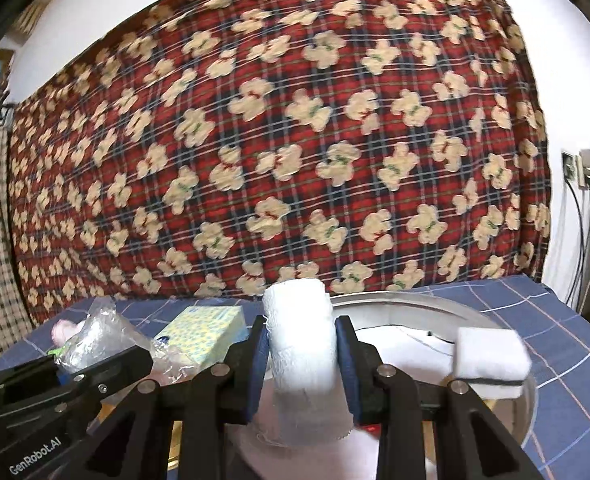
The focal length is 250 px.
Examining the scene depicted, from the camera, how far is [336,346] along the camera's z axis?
103 millimetres

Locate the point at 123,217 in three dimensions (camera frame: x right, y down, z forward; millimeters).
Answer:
(-355, -53, 425)

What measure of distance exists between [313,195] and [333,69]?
0.23 meters

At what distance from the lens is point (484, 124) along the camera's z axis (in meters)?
0.34

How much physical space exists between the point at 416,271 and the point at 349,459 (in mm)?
362

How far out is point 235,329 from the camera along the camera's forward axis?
0.980 ft

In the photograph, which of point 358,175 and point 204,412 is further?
point 358,175

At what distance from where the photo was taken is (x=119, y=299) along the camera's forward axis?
503mm

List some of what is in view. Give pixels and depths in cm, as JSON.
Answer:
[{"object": "round metal tray", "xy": [439, 303], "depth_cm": 25.3}, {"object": "white gauze roll", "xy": [301, 340], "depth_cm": 9.9}, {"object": "white foam block", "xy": [488, 362], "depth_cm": 10.1}]

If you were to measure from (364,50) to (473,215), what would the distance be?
1.185 ft

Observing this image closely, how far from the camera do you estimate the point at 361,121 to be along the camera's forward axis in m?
0.37

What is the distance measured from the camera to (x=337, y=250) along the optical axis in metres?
0.43

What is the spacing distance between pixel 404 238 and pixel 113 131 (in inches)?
24.66

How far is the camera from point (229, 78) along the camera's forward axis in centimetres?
35.0

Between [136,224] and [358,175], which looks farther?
[136,224]

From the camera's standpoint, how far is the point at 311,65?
1.113 ft

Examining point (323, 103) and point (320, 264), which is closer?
point (323, 103)

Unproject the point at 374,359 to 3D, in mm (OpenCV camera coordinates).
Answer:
(29, 44, 81)
